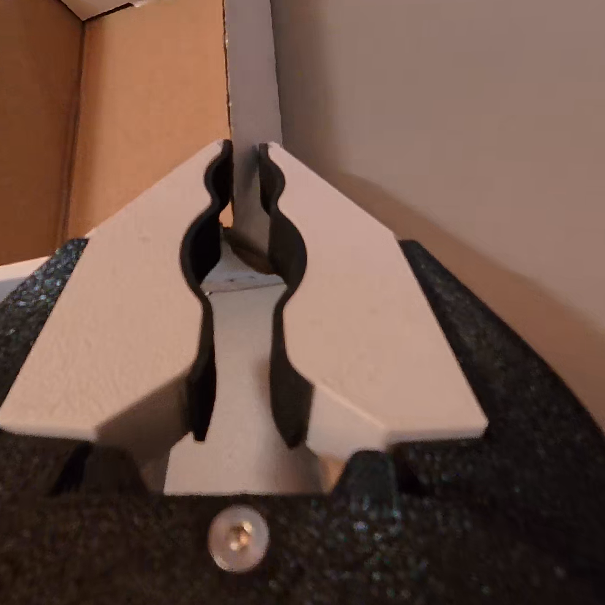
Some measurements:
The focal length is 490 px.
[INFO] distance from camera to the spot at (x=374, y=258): 95 millimeters.
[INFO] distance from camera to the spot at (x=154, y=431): 72 millimeters.
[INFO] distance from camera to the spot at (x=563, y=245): 144 millimeters.
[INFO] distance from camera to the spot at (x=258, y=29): 163 millimeters.
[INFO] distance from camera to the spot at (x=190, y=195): 104 millimeters.
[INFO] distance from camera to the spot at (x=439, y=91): 161 millimeters.
